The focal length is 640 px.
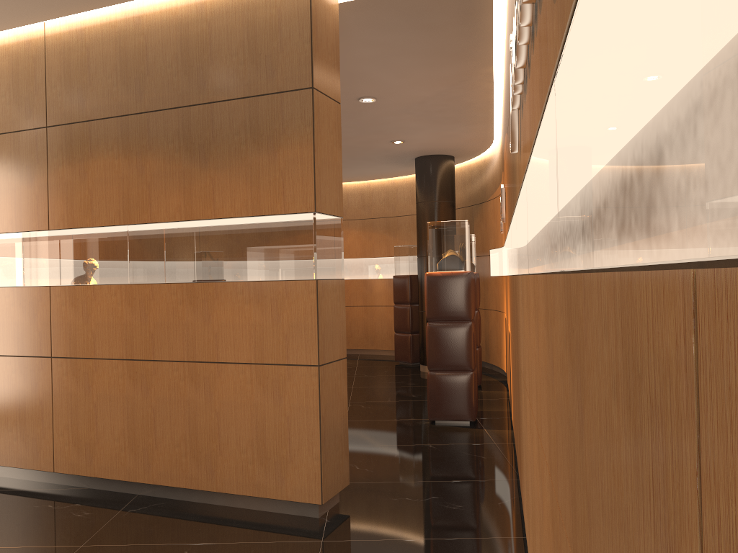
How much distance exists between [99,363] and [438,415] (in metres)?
3.23

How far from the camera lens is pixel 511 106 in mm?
2638

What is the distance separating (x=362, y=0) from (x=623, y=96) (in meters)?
4.01

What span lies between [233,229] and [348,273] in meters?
8.33

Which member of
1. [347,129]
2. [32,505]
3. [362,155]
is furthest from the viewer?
[362,155]

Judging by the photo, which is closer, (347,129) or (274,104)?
(274,104)

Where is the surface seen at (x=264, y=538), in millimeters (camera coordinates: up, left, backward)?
(-1473, 586, -3594)

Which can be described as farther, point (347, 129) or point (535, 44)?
point (347, 129)

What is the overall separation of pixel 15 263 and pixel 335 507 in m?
2.96

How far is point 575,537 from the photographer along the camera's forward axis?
43.5 inches

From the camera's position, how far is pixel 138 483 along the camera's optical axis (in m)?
4.39

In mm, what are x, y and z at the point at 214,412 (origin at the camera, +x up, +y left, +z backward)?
(-869, 989, -4090)

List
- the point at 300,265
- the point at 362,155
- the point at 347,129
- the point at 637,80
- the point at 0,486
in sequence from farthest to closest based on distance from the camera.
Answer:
1. the point at 362,155
2. the point at 347,129
3. the point at 0,486
4. the point at 300,265
5. the point at 637,80

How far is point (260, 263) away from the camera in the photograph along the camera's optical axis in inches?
156

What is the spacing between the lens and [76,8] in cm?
429

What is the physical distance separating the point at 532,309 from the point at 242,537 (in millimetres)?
2317

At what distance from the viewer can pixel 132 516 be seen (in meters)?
3.98

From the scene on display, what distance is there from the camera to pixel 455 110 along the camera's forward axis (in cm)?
715

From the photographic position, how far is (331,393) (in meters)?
3.95

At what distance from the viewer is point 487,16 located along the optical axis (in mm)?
4578

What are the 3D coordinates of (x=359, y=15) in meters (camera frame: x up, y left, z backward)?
(1.85, 0.06, -4.52)

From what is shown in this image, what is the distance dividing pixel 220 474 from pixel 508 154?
3.16 metres

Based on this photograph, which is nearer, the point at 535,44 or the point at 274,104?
the point at 535,44
